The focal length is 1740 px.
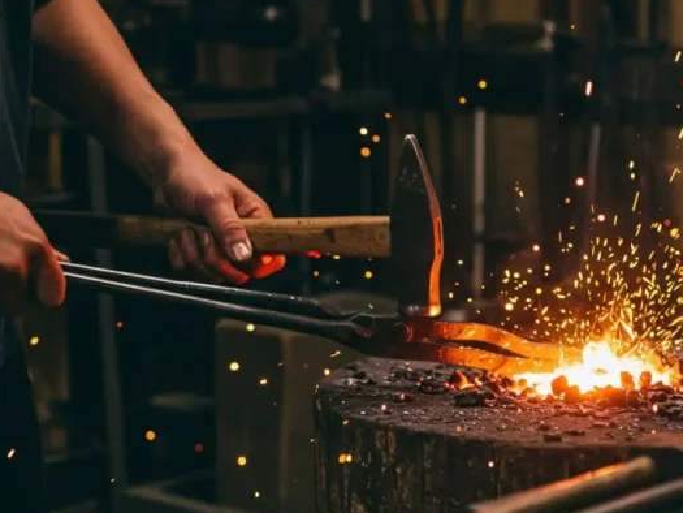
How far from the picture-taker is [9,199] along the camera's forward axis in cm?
202

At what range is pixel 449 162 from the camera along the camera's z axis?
6125 mm

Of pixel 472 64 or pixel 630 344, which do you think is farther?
pixel 472 64

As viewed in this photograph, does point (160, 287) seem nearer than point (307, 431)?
Yes

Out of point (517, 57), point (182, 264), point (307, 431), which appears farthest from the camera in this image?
point (517, 57)

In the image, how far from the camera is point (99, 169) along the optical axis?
188 inches

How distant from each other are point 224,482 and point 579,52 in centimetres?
212

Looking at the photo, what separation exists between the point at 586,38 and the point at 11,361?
396 cm

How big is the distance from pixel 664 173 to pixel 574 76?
1.48 feet

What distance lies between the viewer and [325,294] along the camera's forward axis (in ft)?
15.9

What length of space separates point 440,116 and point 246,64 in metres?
0.81

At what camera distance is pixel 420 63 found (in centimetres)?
641

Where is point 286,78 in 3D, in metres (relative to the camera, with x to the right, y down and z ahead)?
(-0.17, -0.56, 5.50)

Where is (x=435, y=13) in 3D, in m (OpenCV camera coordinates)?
(0.33, -0.87, 6.24)

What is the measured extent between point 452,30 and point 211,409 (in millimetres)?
1734

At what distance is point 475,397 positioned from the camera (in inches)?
97.2

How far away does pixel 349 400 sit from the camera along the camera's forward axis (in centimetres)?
250

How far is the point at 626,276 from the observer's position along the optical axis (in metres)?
5.57

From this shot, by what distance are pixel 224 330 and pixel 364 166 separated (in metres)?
1.53

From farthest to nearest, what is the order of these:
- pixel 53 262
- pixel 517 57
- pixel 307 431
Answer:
pixel 517 57, pixel 307 431, pixel 53 262

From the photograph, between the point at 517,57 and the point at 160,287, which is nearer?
the point at 160,287

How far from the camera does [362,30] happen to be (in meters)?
6.55

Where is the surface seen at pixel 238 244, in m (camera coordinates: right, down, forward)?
(-0.14, -0.02, 2.45)
